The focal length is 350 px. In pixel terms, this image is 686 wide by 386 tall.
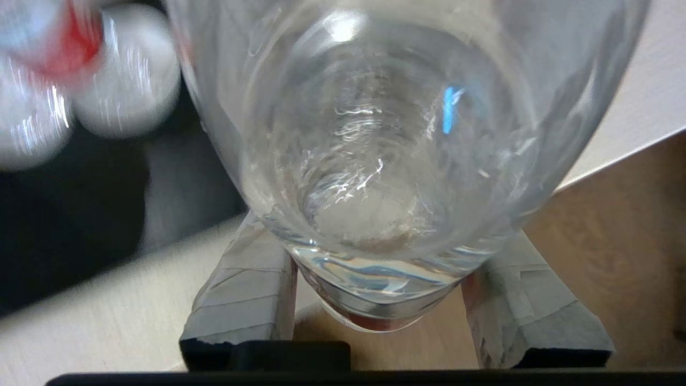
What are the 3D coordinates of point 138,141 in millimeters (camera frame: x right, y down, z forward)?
(-160, -41, 266)

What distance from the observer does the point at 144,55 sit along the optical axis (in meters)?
0.273

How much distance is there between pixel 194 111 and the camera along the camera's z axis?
27.3 centimetres

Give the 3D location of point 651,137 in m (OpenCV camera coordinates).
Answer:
(0.242, -0.045, 0.269)

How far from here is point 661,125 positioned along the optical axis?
270mm

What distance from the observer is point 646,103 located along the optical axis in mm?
271

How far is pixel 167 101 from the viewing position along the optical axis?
0.268 meters

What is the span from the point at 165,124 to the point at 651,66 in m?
0.388

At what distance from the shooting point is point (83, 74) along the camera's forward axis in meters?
0.262

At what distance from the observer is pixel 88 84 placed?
0.878ft

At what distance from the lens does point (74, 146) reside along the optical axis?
0.873ft

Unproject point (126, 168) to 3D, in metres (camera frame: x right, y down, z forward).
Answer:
(-0.169, -0.020, 0.266)

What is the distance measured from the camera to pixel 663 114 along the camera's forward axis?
0.270 metres
